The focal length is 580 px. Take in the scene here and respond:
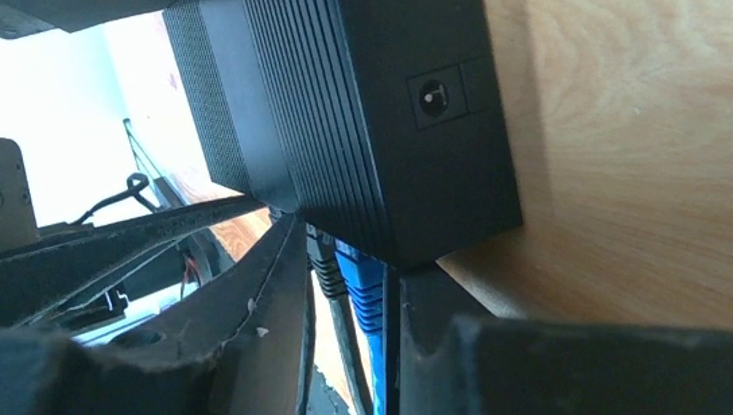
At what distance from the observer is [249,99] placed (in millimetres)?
149

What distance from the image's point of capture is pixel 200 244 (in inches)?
18.02

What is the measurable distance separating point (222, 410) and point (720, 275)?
0.220ft

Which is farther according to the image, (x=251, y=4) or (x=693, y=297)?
(x=251, y=4)

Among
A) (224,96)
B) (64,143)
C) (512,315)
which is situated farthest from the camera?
(64,143)

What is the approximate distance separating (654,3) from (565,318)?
61mm

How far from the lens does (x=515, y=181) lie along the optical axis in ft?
0.353

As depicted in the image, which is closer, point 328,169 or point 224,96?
point 328,169

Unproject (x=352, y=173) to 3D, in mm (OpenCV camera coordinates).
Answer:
(-3, -7, 110)

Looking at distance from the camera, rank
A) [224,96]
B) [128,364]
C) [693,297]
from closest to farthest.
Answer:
[128,364] < [693,297] < [224,96]

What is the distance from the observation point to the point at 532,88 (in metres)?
0.096

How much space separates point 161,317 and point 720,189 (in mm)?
78

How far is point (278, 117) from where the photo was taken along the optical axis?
0.135 m

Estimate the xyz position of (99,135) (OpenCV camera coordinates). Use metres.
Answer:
(-0.343, -0.093, 0.731)

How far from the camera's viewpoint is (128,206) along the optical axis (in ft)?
1.841

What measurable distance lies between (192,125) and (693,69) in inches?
13.23

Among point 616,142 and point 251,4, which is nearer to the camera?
point 616,142

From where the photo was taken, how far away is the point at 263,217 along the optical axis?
0.281m

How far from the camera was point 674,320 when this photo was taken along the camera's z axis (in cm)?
8.8

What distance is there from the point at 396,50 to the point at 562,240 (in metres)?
0.044

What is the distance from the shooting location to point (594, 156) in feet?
0.296

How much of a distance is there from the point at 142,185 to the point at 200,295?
1.599 feet

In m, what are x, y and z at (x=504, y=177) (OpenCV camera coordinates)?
(0.025, -0.006, 0.107)
